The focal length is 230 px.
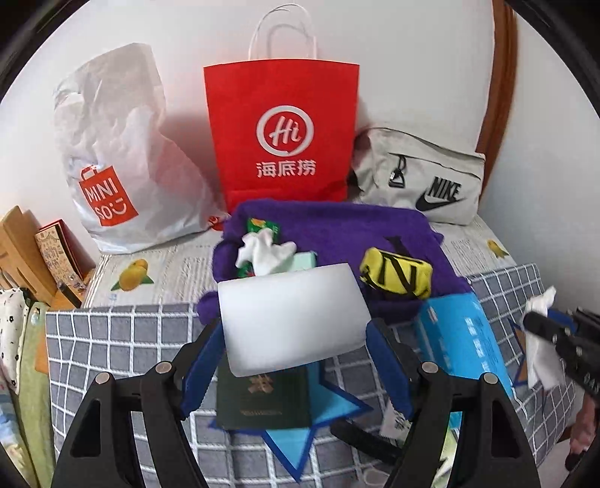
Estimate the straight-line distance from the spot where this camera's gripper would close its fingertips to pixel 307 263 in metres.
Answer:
0.191

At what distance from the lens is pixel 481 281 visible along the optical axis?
12.01 inches

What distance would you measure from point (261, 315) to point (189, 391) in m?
0.056

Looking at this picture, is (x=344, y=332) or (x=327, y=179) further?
(x=327, y=179)

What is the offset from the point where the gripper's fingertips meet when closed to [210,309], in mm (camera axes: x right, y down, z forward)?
(-88, 15, 91)

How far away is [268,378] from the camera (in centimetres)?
17.1

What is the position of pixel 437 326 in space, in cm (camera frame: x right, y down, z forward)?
(15.6, 7.3, 21.3)

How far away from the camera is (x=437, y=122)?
0.432m

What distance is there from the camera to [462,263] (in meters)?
0.353

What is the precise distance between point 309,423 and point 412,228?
0.360 m

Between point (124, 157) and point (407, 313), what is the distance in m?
0.406

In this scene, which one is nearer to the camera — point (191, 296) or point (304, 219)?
point (191, 296)

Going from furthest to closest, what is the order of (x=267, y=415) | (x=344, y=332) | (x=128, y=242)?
(x=128, y=242)
(x=267, y=415)
(x=344, y=332)

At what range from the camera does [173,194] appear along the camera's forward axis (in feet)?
0.967

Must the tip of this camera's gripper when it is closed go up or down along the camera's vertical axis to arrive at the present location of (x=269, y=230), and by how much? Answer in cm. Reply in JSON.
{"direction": "up", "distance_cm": 7.8}

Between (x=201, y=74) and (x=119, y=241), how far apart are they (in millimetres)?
340

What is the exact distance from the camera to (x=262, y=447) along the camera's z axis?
0.173 metres

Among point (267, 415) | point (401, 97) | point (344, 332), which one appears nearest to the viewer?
point (344, 332)

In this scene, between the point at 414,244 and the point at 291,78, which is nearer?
the point at 291,78

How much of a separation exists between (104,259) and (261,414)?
40.6cm

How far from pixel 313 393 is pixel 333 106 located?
0.381 meters

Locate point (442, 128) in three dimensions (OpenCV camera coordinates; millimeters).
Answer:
(387, -350, 442)

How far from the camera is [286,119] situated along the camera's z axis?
29.6 cm

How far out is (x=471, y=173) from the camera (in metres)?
0.376

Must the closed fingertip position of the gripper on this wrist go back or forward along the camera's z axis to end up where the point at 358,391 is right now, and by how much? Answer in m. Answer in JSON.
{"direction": "forward", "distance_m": 0.084}

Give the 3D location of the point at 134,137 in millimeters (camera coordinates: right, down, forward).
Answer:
(-201, -152, 203)

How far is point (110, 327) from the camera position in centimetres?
22.7
